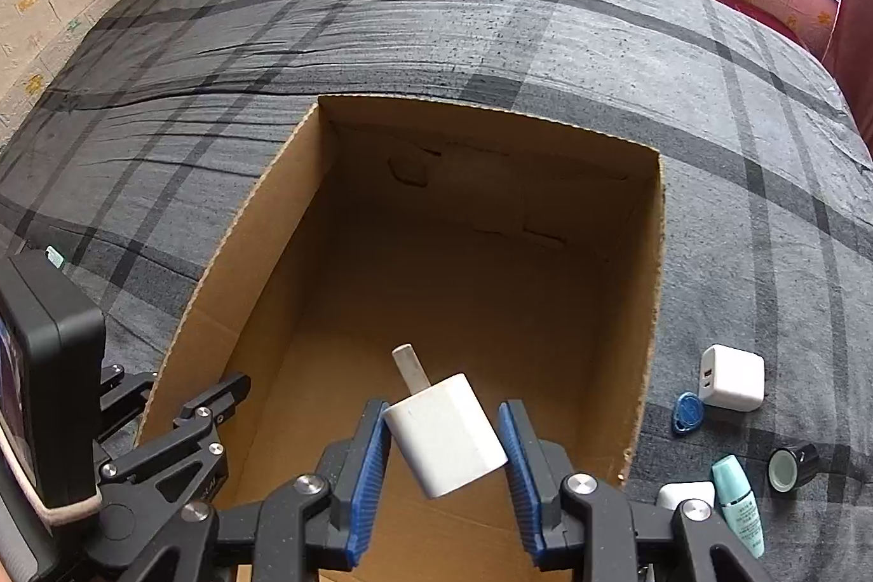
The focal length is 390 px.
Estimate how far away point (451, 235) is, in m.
0.300
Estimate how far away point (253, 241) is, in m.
0.200
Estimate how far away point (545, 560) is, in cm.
6.3
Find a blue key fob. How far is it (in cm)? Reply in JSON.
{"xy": [687, 413], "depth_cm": 23.5}
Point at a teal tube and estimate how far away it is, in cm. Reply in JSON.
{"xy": [739, 504], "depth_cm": 19.1}
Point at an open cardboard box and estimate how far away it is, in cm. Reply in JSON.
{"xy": [650, 314], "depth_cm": 15.4}
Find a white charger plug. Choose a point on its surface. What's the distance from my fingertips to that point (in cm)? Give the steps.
Where the fingertips would meet: at (449, 417), depth ≈ 12.9 cm
White charger plug: at (447, 434), depth ≈ 10.1 cm
Forward = object depth − fingertip depth = 10.1 − 12.9 = -2.8 cm
Right of the fingertips ≈ -0.1 cm
Down from the fingertips ≈ -0.3 cm
Distance = √(forward² + right² + down²) = √((-2.8)² + (-0.1)² + (-0.3)²) = 2.8 cm
